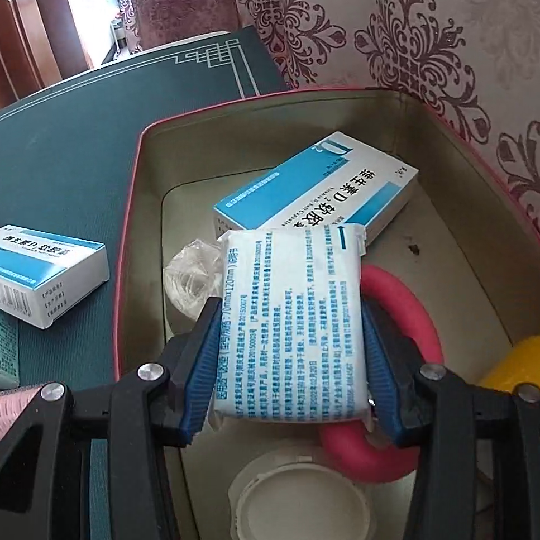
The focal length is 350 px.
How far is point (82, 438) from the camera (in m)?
0.061
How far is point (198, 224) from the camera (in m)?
0.213
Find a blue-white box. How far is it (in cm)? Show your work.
Position in the image: (339, 180)
Endpoints: (250, 183), (413, 189)
Apparent span = √((413 - 250)² + (189 - 183)²) = 163 px
Actual span ≈ 9.7 cm
Depth = focal length × actual span / apparent span = 350 × 9.7 / 163 = 20.8 cm
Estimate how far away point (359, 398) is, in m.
0.094
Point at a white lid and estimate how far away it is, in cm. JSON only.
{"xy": [295, 512], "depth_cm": 9.6}
